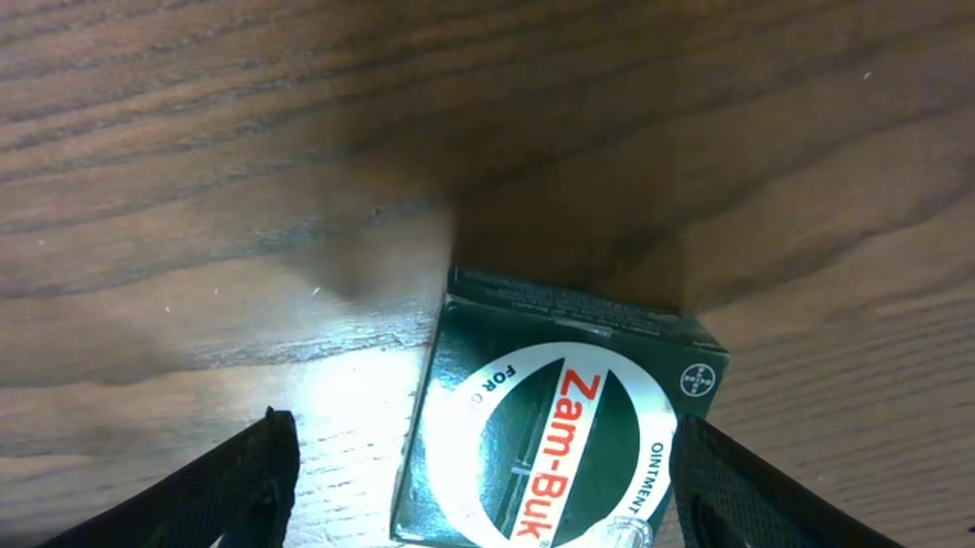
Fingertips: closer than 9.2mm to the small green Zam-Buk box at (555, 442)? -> no
